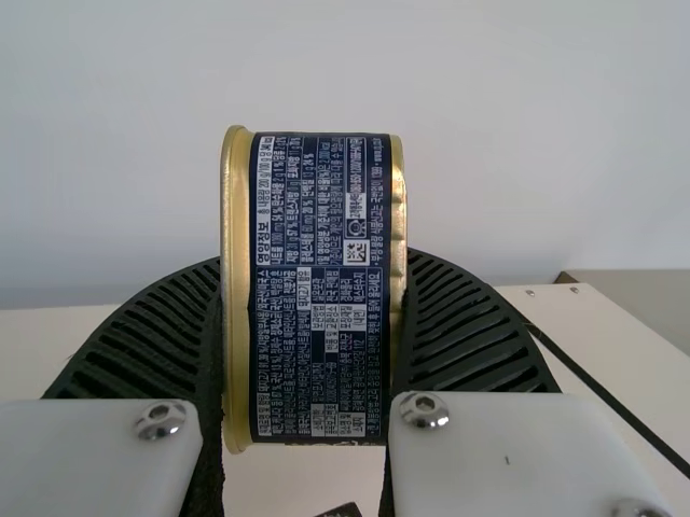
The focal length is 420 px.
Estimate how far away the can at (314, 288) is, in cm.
10.5
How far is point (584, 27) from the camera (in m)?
0.481
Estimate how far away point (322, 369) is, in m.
0.104
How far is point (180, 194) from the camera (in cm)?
37.8
